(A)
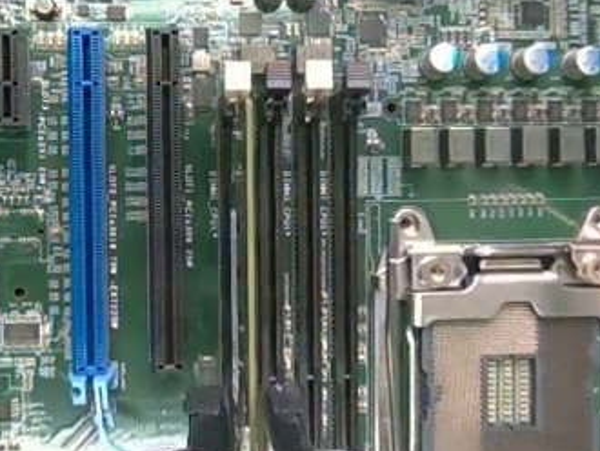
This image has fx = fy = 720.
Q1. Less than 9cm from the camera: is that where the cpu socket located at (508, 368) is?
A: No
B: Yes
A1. A

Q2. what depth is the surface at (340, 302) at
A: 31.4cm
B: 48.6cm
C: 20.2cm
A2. C

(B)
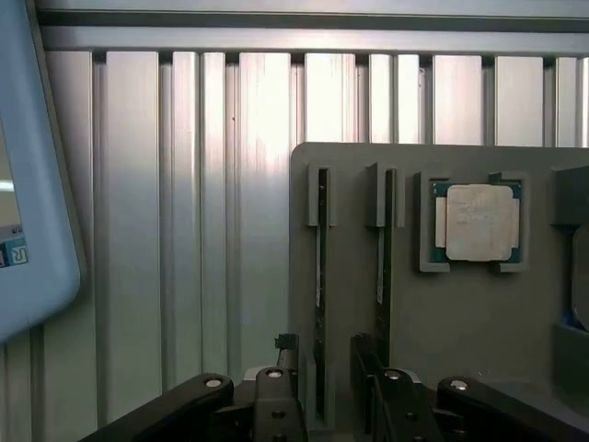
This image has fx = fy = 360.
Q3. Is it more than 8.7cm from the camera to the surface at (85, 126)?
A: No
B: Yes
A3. B

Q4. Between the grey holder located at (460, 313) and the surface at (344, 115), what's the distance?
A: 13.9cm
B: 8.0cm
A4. A

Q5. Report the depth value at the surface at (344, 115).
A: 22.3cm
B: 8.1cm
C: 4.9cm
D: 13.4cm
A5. A

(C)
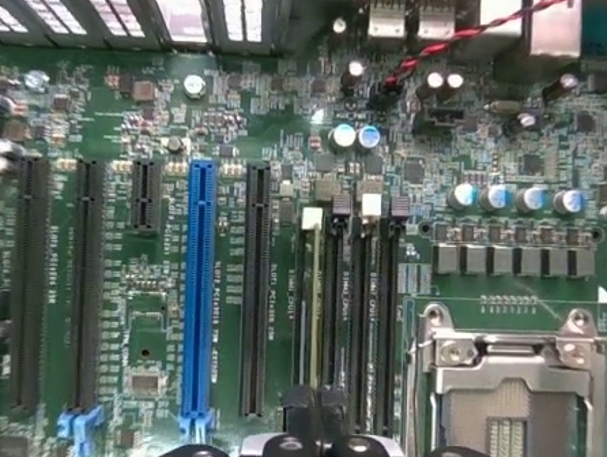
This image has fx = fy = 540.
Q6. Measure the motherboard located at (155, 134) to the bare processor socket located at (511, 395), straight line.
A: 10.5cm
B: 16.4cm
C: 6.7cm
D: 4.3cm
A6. B

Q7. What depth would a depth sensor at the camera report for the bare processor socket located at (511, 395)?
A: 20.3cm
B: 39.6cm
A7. A

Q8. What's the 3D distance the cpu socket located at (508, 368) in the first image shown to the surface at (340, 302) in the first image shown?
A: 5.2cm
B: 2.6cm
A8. A

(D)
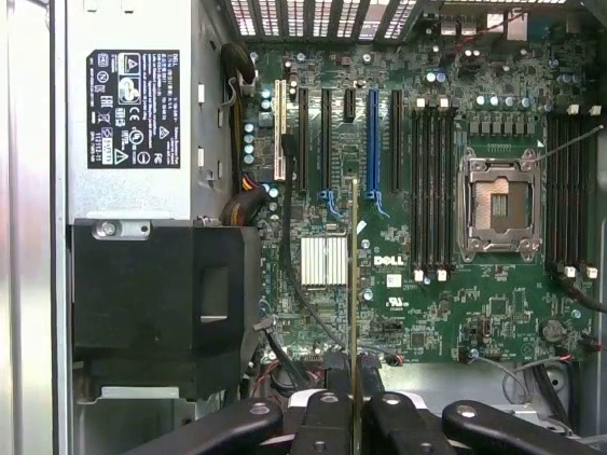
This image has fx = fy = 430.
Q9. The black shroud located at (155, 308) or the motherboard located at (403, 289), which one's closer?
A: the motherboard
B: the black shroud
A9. B

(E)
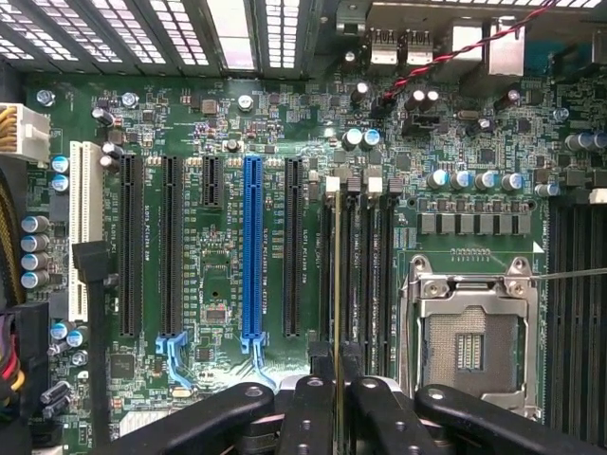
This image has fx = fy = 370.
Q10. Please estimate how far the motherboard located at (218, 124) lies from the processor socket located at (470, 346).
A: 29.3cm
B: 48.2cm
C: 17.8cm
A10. C

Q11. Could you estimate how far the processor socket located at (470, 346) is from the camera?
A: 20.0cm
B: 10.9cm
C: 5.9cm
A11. A

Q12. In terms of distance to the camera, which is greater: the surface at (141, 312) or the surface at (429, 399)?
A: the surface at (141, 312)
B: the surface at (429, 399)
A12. A

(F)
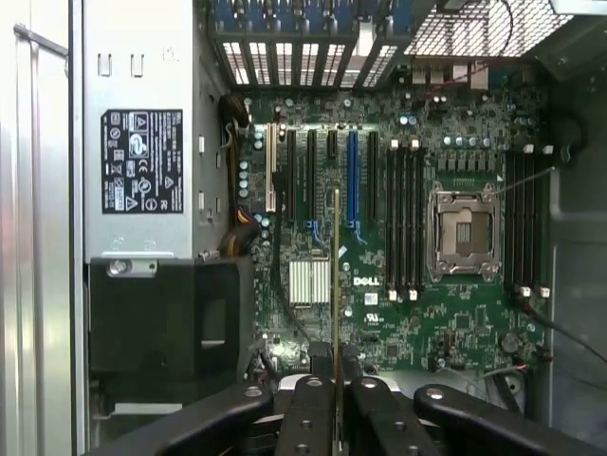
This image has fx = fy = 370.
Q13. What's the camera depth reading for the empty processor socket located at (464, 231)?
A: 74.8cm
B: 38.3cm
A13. B

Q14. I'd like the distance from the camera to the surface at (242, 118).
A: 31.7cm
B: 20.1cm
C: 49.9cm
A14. A

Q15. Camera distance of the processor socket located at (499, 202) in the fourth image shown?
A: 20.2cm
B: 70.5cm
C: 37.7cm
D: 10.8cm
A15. C

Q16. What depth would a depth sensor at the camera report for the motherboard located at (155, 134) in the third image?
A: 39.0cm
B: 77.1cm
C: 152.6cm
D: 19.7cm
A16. D

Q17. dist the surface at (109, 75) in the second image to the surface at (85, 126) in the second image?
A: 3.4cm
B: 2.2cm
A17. A

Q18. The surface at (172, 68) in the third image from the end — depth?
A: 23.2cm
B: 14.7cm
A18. A

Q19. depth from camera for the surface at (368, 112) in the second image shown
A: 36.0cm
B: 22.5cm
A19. B

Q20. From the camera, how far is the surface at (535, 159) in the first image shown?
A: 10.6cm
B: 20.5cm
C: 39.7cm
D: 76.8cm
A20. B

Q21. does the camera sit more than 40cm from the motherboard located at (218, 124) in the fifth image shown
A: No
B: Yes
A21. A

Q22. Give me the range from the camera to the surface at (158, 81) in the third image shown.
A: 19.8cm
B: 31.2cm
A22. A

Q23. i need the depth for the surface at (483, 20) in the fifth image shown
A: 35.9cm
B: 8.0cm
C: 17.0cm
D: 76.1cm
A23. C

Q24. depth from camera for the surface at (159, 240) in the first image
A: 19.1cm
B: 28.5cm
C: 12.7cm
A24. A

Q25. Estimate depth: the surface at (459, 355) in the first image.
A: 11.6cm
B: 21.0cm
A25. B

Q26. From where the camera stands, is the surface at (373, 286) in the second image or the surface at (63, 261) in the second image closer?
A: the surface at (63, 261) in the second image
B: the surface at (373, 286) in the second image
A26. A

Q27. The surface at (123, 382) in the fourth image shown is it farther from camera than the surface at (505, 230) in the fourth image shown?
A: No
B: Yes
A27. A

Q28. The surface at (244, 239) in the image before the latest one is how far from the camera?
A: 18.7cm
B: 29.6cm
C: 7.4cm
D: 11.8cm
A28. A

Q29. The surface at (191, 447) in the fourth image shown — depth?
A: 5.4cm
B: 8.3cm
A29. B

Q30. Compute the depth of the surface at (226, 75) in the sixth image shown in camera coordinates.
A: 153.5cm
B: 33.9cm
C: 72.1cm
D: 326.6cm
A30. B

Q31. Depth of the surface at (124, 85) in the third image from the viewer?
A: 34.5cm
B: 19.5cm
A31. B

